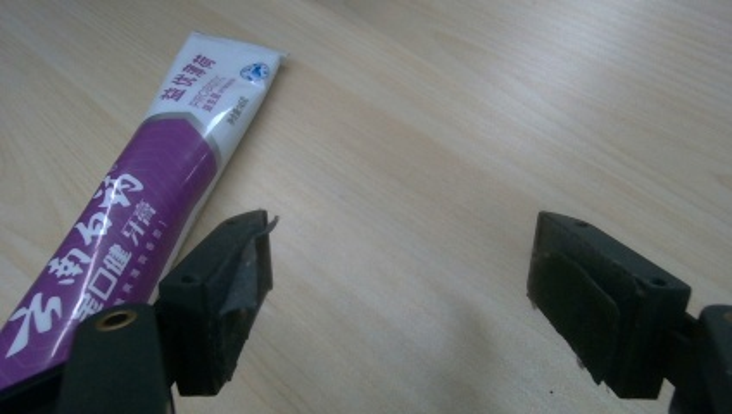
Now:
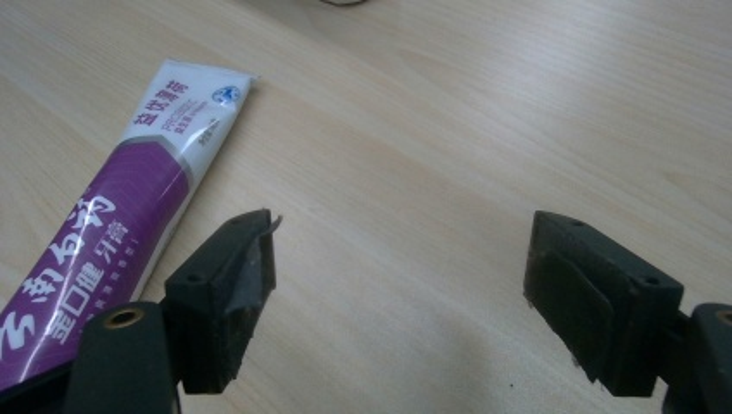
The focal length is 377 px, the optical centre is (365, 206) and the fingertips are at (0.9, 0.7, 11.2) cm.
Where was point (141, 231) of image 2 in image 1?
[169, 212]
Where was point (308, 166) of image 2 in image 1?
[338, 151]
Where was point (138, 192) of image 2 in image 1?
[166, 171]
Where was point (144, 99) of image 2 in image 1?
[170, 72]
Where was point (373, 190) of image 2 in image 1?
[406, 179]
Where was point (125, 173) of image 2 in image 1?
[152, 151]
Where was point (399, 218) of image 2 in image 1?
[433, 209]
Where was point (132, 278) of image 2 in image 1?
[159, 262]
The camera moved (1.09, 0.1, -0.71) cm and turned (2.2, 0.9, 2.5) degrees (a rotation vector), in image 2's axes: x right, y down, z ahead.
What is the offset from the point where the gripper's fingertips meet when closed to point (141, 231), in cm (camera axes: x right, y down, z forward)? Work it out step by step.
In image 1: (169, 212)
Lens distortion: small
Corrected for the turn = (169, 212) rotated by (-2.2, -0.9, -2.5) degrees = (162, 235)
Parallax in x = 162 − 141 = 21 px
Pixels from centre = 162 − 365 = -203 px
Depth = (focal length × move right − pixels from centre × move ahead) / parallax = (377 × 1.09 − (-203) × (-0.71)) / 21 = (410.93 − 144.13) / 21 = 266.8 / 21 = 12.7 cm
Right of the camera = (x − centre x) × depth / focal length = (141 − 365) × 12.7 / 377 = -7.5 cm
Down from the camera = (y − centre y) × depth / focal length = (231 − 206) × 12.7 / 377 = 0.8 cm
From the fingertips = (right, down, depth) − fingertips = (-7.5, 0.8, 12.7) − (0.9, 0.7, 11.2) = (-8.4, 0.1, 1.5) cm
Between the fingers? no
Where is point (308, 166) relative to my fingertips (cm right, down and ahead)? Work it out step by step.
In image 1: (338, 151)
Lens distortion: small
Corrected for the turn = (338, 151) rotated by (-2.2, -0.9, -2.5) degrees = (330, 167)
Parallax in x = 330 − 308 = 22 px
Pixels from centre = 330 − 365 = -35 px
Depth = (focal length × move right − pixels from centre × move ahead) / parallax = (377 × 1.09 − (-35) × (-0.71)) / 22 = (410.93 − 24.85) / 22 = 386.08 / 22 = 17.5 cm
Right of the camera = (x − centre x) × depth / focal length = (308 − 365) × 17.5 / 377 = -2.6 cm
Down from the camera = (y − centre y) × depth / focal length = (166 − 206) × 17.5 / 377 = -1.9 cm
From the fingertips = (right, down, depth) − fingertips = (-2.6, -1.9, 17.5) − (0.9, 0.7, 11.2) = (-3.5, -2.6, 6.3) cm
Between the fingers? no
